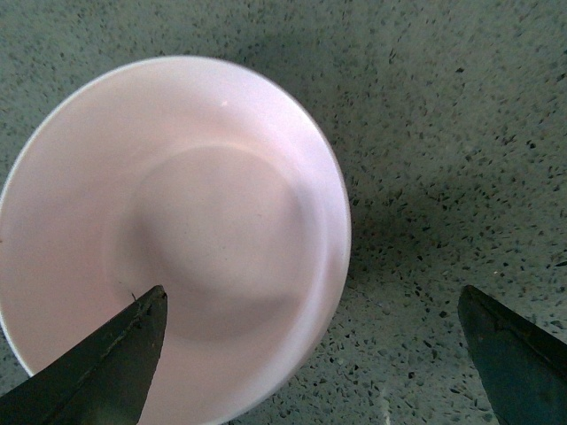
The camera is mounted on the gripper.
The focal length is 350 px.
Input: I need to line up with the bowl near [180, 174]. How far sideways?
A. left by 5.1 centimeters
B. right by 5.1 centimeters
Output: A
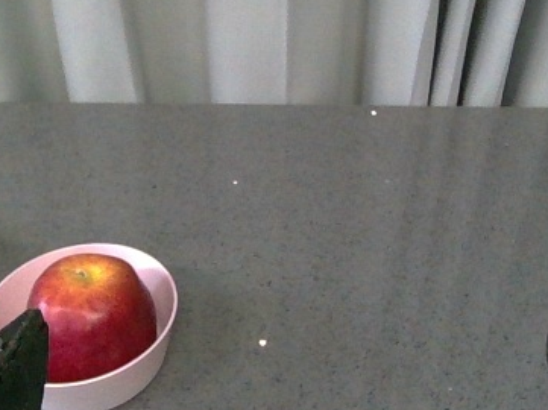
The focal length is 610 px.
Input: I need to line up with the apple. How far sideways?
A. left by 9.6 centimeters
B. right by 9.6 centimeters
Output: A
